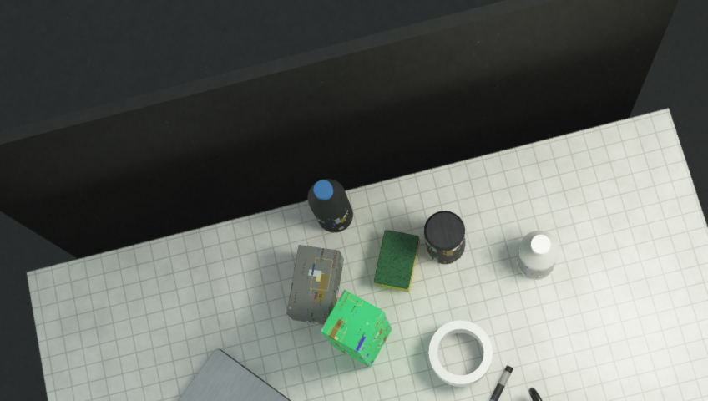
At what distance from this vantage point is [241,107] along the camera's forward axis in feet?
6.060

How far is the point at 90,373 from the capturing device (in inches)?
79.46

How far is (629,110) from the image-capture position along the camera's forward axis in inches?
93.35

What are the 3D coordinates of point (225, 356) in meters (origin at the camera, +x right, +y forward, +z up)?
(-0.217, 1.992, -0.262)

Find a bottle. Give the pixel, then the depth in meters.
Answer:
(538, 255), 1.872 meters

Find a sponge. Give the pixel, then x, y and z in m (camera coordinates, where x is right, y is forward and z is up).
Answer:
(396, 261), at (0.072, 1.976, -0.101)

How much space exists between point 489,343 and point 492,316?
0.233ft

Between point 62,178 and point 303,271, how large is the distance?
1.410ft

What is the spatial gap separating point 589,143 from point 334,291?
1.668 feet

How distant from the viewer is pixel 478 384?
1.953 meters

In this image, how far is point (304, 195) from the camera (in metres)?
2.400

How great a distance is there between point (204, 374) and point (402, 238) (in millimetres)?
403

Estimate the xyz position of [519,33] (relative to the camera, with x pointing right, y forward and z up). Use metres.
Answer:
(0.256, 1.826, 0.257)

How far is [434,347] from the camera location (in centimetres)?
192.7

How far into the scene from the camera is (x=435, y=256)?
196.4 centimetres

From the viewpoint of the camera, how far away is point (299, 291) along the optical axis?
1.943 m

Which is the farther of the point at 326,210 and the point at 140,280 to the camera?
the point at 140,280
